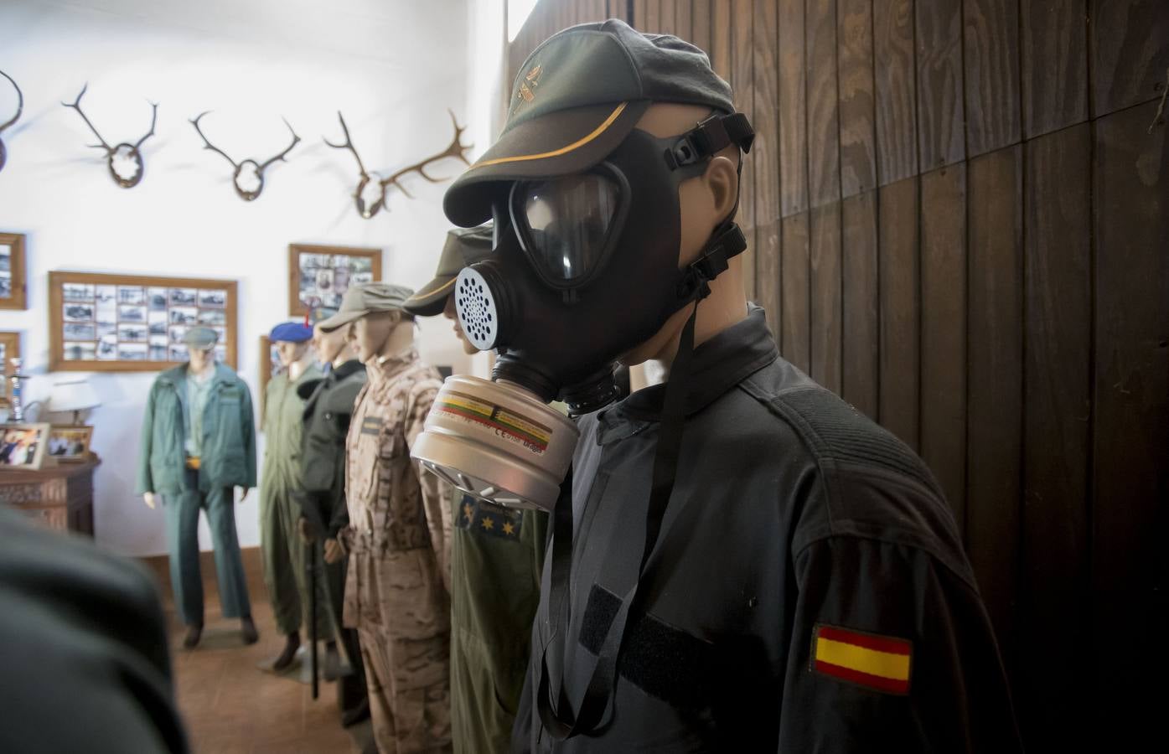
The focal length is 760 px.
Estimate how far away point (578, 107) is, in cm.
118.7
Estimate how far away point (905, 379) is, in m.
1.578
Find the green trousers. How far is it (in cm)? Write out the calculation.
Position in the image: (189, 550)
Edge pixels: (189, 470), (224, 617)
Apparent size = √((224 − 189)² + (617 − 470)²) = 151 px
Physical size ≈ 76.2 cm
Distance from the camera = focal length × physical size / apparent size = 760 × 76.2 / 151 = 383.5 cm
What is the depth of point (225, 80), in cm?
447.2
